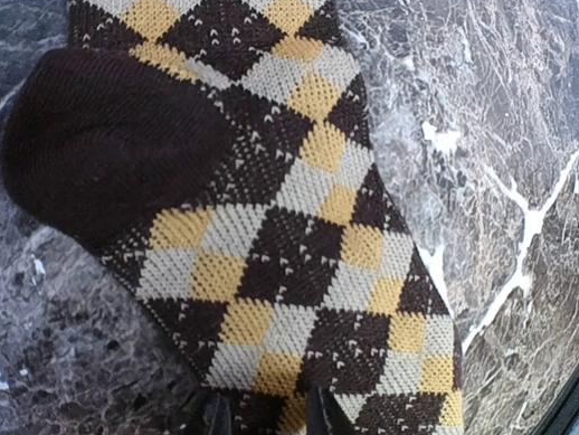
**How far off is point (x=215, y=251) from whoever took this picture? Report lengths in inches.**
3.6 inches

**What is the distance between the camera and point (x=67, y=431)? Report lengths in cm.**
7.9 centimeters

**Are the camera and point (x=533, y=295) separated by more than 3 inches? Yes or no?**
yes

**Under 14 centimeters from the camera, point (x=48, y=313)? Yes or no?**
yes

